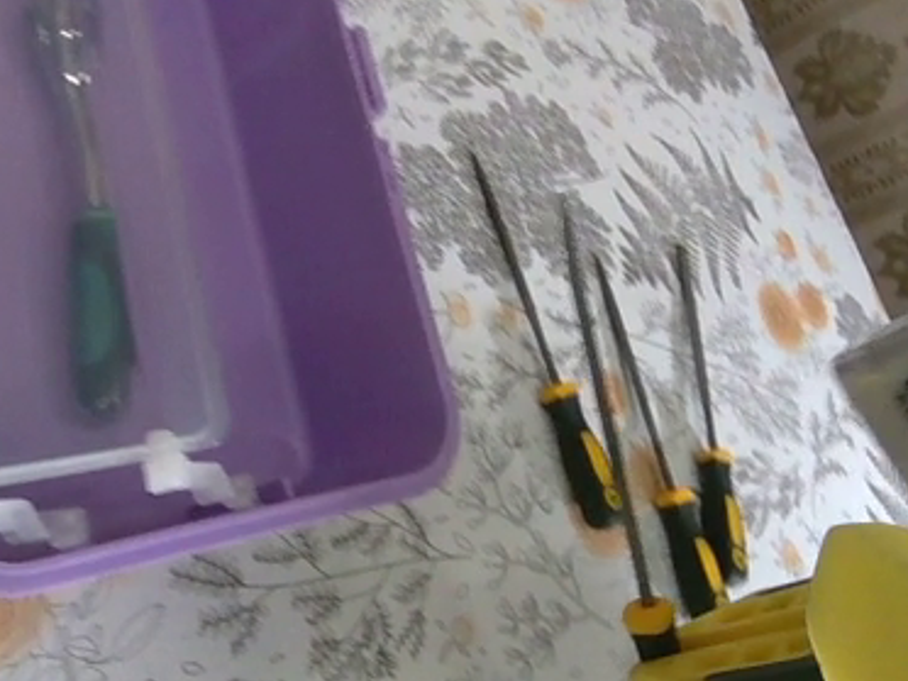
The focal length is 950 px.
- the purple tray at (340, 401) separation from fingertips: 221 millimetres
